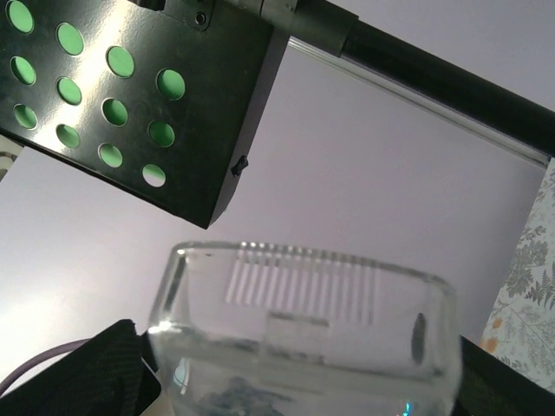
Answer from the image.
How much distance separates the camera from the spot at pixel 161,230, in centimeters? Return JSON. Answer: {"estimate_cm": 73.9}
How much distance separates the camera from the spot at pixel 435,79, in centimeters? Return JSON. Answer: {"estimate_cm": 18.3}
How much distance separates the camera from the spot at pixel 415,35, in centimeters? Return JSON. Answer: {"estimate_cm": 66.8}
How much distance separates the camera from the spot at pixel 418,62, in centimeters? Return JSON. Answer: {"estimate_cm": 18.3}
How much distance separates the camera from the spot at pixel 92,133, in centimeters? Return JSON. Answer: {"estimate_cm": 32.1}
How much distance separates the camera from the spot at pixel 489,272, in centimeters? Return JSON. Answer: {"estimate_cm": 71.6}
